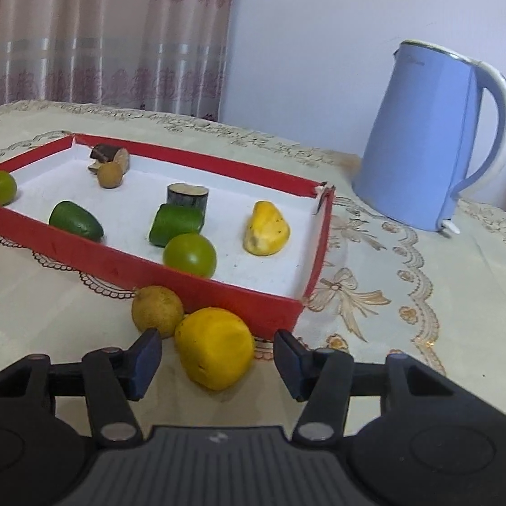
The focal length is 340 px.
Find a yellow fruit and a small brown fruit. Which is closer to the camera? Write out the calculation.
Yellow fruit: at (213, 342), depth: about 15.8 cm
Small brown fruit: at (110, 171), depth: about 32.0 cm
Depths: 15.8 < 32.0
Answer: yellow fruit
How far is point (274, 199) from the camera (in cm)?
34.2
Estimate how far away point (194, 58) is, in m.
1.202
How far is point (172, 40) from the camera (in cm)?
110.6
